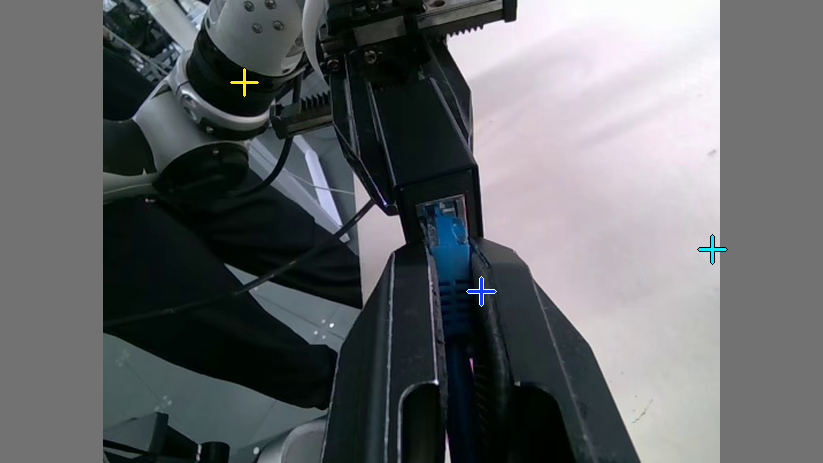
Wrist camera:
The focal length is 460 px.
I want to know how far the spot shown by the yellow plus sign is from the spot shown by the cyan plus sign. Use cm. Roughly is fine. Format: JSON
{"result_cm": 26}
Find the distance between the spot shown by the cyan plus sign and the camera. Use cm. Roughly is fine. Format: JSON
{"result_cm": 23}
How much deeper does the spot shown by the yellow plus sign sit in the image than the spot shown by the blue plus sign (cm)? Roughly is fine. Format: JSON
{"result_cm": 17}
